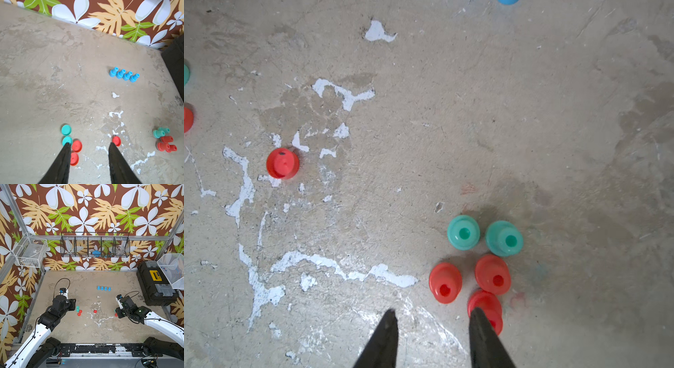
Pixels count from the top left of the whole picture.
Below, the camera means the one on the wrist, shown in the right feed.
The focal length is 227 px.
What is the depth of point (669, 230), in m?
0.180
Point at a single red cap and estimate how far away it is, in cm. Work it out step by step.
Pixel: (282, 163)
Edges: (266, 161), (300, 165)
Size in pixels = √((300 − 266)² + (165 − 161)²) = 34 px
Actual size ≈ 3.0 cm
Distance from the camera = focal length × actual size / size in pixels = 227 × 3.0 / 34 = 20.0 cm
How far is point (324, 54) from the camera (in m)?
0.222
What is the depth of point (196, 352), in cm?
19.6
